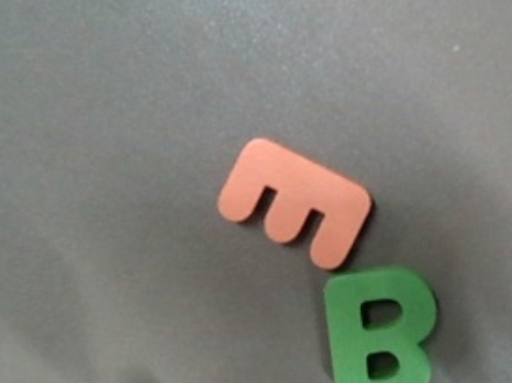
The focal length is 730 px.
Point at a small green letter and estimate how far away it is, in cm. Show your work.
Pixel: (363, 342)
Endpoints: (331, 344), (431, 331)
Apparent span = √((431 − 331)² + (344 − 331)²) = 101 px
Actual span ≈ 2.3 cm
Depth = focal length × actual span / apparent span = 730 × 2.3 / 101 = 16.6 cm
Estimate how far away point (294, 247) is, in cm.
17.1
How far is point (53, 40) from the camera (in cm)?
16.8
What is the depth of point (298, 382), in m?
0.17
